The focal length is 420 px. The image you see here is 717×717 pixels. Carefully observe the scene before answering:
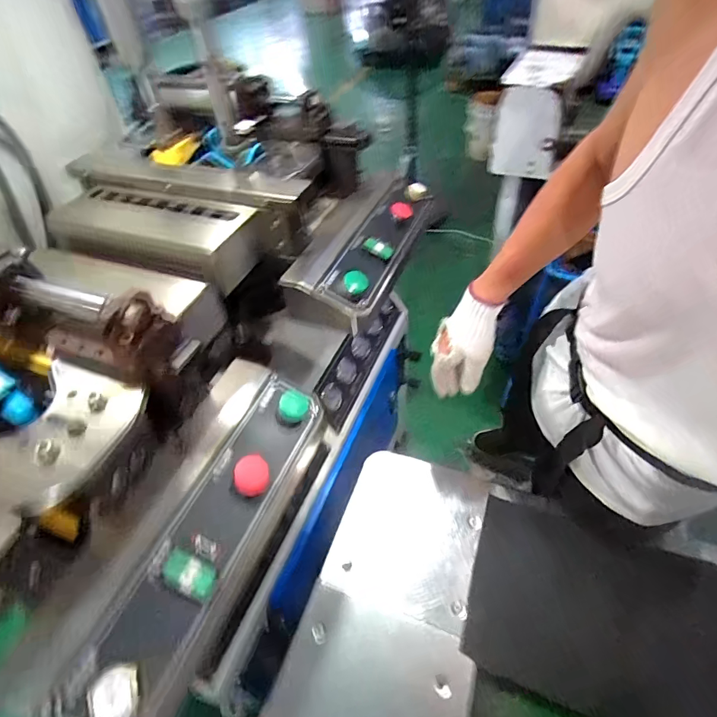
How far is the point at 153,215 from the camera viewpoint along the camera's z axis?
692mm

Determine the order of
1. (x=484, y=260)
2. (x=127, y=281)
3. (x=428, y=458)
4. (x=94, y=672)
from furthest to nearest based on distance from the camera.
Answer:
(x=484, y=260)
(x=428, y=458)
(x=127, y=281)
(x=94, y=672)

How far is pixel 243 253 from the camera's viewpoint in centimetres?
66.7

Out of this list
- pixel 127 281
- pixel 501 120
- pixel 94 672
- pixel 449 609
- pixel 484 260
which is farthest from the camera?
pixel 484 260

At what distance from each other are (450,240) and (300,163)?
1634 mm

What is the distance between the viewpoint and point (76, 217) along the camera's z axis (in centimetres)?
71.5

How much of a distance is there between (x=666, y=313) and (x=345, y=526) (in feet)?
1.78

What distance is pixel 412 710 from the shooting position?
53.4 centimetres

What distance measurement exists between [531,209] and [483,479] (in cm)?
106.8

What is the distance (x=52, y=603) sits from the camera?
453 millimetres

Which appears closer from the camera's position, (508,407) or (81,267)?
(81,267)

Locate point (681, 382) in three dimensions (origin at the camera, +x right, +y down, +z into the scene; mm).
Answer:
(240, 18, 316)

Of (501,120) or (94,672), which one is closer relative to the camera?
(94,672)

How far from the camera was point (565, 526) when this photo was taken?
66.9 cm

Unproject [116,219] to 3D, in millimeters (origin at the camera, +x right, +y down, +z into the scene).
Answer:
(-397, -228, 694)

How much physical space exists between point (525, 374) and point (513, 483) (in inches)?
14.59

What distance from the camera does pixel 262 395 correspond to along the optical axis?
1.962ft

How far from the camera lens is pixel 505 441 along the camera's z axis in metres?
1.41

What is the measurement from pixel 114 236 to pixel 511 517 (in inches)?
30.88

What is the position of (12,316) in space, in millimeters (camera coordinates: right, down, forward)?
(-432, -52, 529)

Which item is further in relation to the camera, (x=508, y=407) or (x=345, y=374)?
(x=508, y=407)

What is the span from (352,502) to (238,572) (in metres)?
0.24

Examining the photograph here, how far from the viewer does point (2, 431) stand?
458 millimetres
